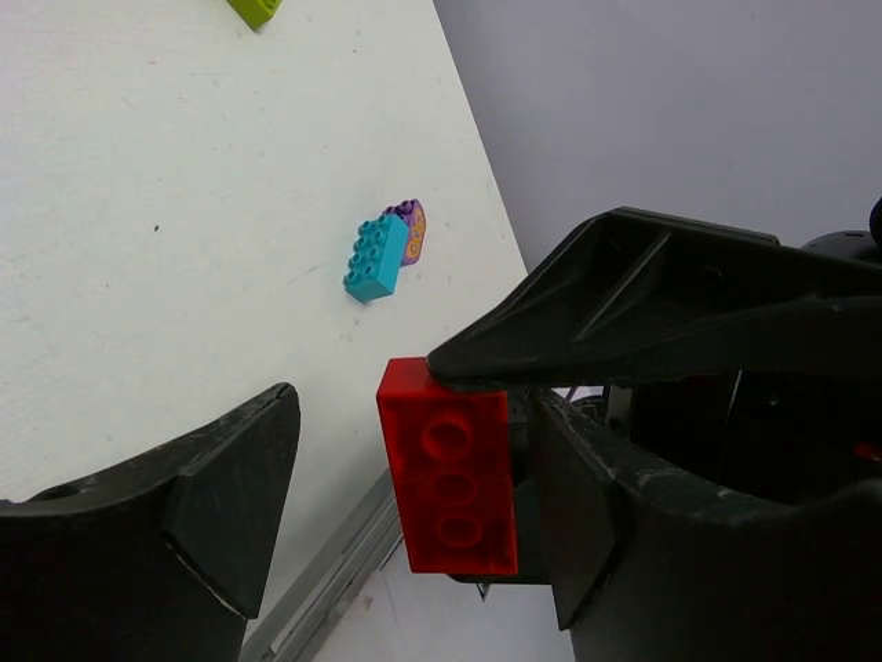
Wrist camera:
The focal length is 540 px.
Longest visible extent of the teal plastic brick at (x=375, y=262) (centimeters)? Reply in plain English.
My estimate is 6.9 centimeters.
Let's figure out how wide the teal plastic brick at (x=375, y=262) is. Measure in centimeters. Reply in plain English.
Somewhere near 3.7 centimeters.
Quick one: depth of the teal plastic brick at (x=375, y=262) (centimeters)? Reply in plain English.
About 39.4 centimeters.
